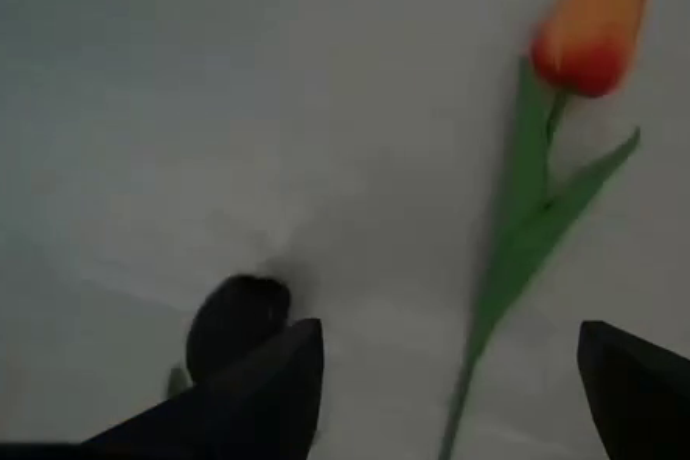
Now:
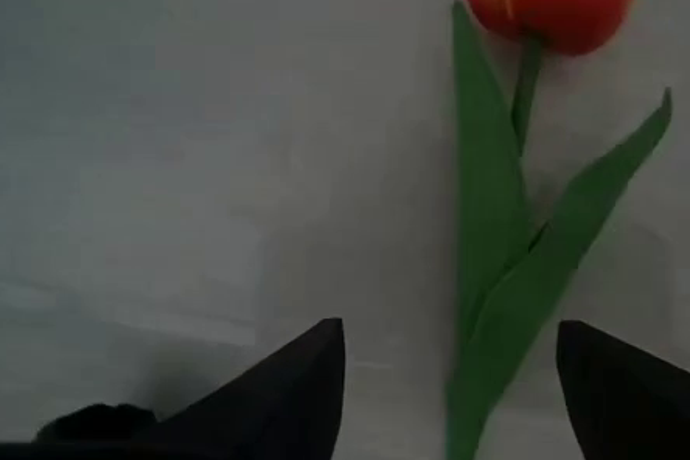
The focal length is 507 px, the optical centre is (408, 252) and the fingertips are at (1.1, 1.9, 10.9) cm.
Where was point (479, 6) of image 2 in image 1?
[541, 57]
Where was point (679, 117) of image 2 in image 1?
[644, 145]
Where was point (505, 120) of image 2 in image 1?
[542, 130]
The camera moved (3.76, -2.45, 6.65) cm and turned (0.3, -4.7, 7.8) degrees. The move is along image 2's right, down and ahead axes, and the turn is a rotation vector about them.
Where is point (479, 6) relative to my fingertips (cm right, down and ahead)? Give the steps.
Match in image 1: (541, 57)
Lens distortion: small
Without the rotation = (541, 57) rotated by (-0.3, 4.7, -7.8) degrees = (558, 36)
Disparity in x = 558 - 479 = 79 px
Pixels from centre = 558 - 408 = 150 px
Depth = (focal length * move right - pixels from centre * move ahead) / disparity = (507 * 3.76 - 150 * 6.65) / 79 = (1906.32 - 997.5) / 79 = 908.82 / 79 = 11.5 cm
Right of the camera = (x - centre x) * depth / focal length = (479 - 408) * 11.5 / 507 = 1.6 cm
Down from the camera = (y - centre y) * depth / focal length = (6 - 252) * 11.5 / 507 = -5.6 cm
Offset = (right, down, depth) - fingertips = (1.6, -5.6, 11.5) - (1.1, 1.9, 10.9) = (0.5, -7.5, 0.6) cm
Would closing now pinch that exact spot? no
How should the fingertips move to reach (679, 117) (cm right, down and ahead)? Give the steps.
Match in image 1: (644, 145)
Lens distortion: small
Without the rotation = (644, 145) rotated by (-0.3, 4.7, -7.8) degrees = (679, 108)
Disparity in y = 108 - 117 = -9 px, too small to triangulate
Depth by eye ≈ 12.1 cm
Right of the camera = (x - centre x) * depth / focal length = (679 - 408) * 12.1 / 507 = 6.5 cm
Down from the camera = (y - centre y) * depth / focal length = (117 - 252) * 12.1 / 507 = -3.2 cm
Offset = (right, down, depth) - fingertips = (6.5, -3.2, 12.1) - (1.1, 1.9, 10.9) = (5.4, -5.1, 1.2) cm
Would closing now pinch that exact spot? no
